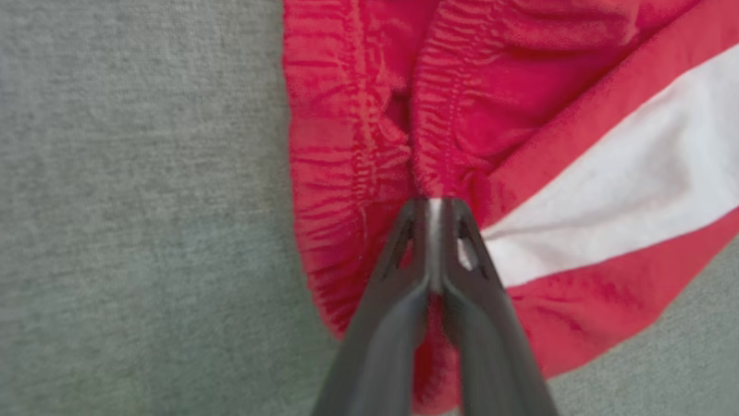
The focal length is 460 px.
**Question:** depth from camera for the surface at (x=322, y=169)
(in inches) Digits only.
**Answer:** 4.0

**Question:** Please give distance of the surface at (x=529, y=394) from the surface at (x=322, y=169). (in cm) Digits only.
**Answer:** 6.3

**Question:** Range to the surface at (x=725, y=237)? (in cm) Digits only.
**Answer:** 11.3

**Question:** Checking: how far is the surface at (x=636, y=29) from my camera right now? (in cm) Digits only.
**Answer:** 12.0

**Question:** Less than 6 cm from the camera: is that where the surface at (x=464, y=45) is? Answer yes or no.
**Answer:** No

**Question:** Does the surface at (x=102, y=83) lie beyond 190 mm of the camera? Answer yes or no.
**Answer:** No

